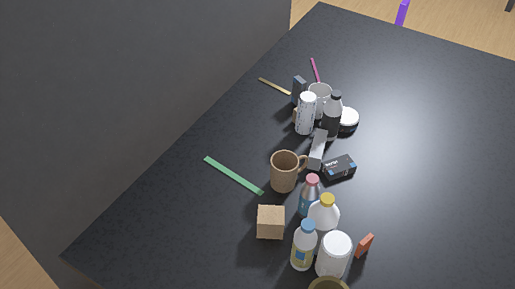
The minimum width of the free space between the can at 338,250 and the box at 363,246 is 3.9 cm.
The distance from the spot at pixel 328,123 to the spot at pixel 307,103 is 8.7 cm.
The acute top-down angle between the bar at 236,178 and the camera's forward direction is 53°.
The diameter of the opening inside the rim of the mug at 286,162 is 6.5 cm.
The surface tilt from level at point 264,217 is 0°.
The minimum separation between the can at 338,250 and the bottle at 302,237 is 0.8 cm.
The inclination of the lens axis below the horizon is 48°.
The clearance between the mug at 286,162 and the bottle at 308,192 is 4.8 cm.
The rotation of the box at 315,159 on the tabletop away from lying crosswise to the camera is 74°.
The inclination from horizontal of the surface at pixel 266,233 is 90°.
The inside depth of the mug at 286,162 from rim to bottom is 9.2 cm.
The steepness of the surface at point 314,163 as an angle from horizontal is 90°.
